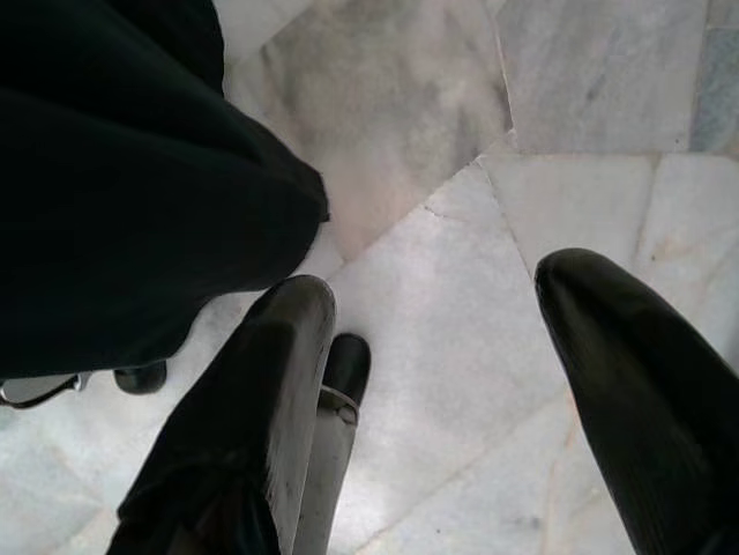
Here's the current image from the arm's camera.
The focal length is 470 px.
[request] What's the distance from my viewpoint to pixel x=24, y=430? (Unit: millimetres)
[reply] 668
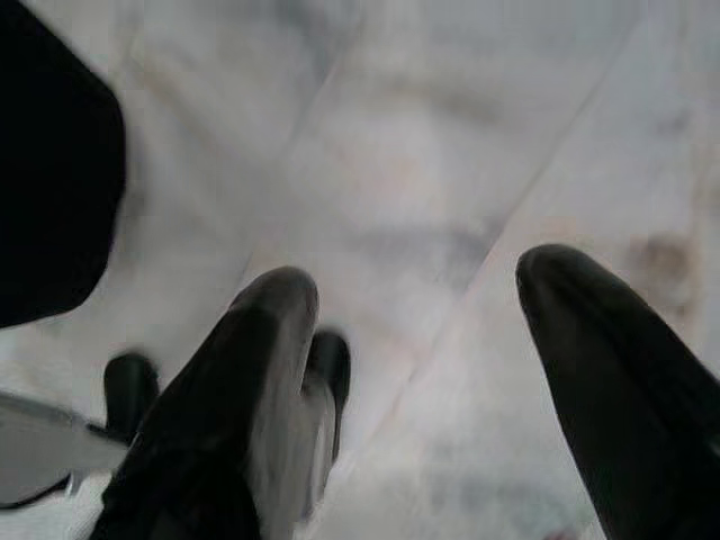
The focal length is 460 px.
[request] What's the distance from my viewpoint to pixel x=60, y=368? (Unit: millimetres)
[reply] 666
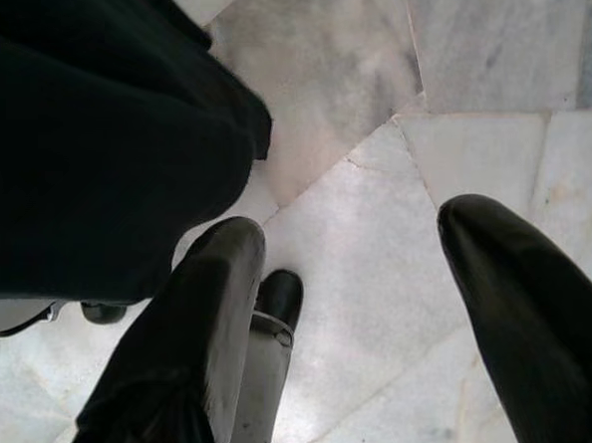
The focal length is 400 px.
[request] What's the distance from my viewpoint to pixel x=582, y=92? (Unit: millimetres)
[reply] 613
